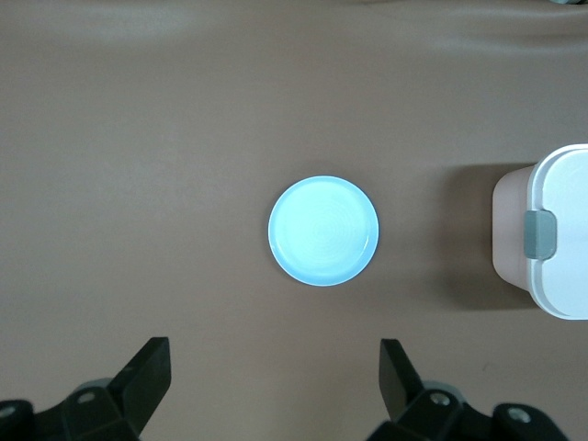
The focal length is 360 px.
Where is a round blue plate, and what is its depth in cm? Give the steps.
Pixel: (322, 231)
Edge pixels: (323, 175), (323, 286)
Size in the image = 286 - 175 = 111 px
Physical size: about 18.7 cm
Distance = focal length * physical size / size in the image = 360 * 18.7 / 111 = 60.6 cm
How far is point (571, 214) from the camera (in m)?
0.470
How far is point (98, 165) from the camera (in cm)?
60.2
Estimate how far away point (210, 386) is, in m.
0.630
